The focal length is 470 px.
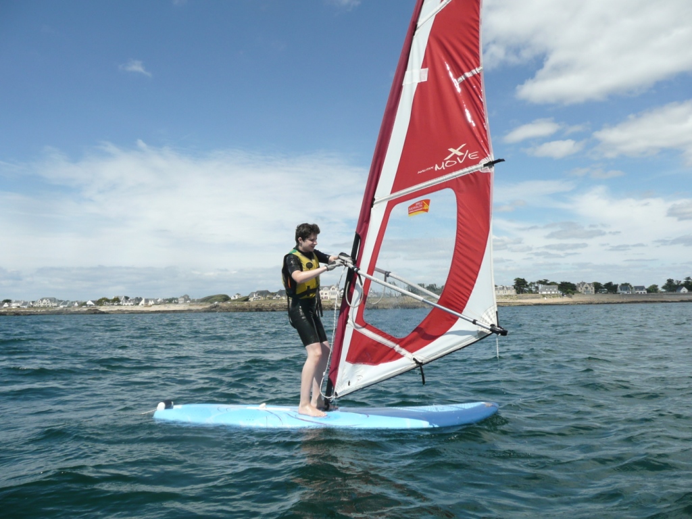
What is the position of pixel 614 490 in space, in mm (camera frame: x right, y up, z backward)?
(2160, -1862, -3785)

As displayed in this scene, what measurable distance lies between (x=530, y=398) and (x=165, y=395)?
229 inches

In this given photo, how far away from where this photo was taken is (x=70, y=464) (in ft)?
14.7

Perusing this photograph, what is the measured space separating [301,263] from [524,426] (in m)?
3.28

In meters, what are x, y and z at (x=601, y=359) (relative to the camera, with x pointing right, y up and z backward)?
(5.89, -2.31, -10.83)

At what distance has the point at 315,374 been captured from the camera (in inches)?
230

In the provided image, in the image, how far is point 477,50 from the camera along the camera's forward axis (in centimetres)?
480

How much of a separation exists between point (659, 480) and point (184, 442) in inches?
182

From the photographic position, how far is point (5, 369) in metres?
10.4

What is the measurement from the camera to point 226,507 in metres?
3.64

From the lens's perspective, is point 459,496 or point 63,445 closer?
point 459,496

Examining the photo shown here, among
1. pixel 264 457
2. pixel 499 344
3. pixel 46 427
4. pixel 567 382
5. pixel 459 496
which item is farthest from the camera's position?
pixel 499 344

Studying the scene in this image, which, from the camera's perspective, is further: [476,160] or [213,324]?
[213,324]

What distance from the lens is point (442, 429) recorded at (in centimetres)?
559

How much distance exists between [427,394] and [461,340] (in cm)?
277

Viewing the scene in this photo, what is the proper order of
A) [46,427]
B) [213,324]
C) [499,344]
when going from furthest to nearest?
[213,324] > [499,344] > [46,427]

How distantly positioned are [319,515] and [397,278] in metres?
2.63

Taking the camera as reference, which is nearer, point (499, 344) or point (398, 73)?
point (398, 73)

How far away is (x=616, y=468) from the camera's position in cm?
424

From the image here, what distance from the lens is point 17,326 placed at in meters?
33.7

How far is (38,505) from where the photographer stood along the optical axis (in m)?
3.66

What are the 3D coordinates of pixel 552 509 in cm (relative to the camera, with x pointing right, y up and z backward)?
(155, -187, -353)

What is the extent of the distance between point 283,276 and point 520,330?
1889cm
